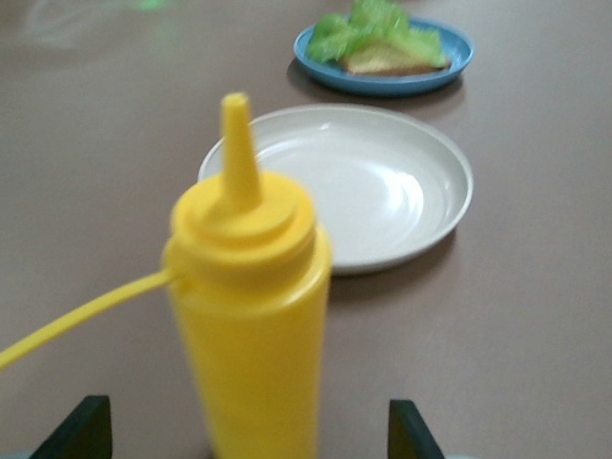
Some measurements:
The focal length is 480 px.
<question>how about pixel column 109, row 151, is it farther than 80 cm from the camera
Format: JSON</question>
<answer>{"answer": false}</answer>
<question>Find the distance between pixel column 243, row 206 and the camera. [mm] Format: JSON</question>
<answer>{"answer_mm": 118}</answer>
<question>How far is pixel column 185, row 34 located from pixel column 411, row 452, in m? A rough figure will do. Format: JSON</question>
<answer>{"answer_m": 0.64}</answer>
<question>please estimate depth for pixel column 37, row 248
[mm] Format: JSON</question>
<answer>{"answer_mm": 329}</answer>
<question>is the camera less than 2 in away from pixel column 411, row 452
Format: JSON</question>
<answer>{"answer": false}</answer>
